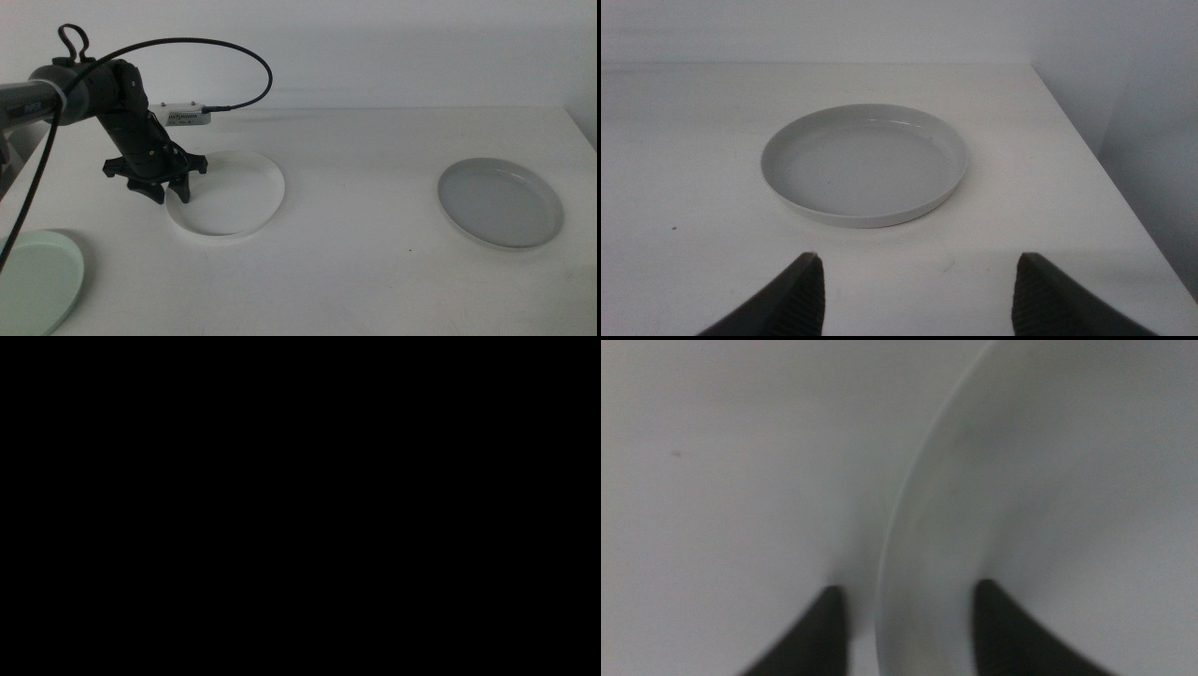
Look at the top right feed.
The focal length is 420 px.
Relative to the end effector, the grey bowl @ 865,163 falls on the left.
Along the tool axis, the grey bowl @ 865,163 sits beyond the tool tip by 28.3 cm.
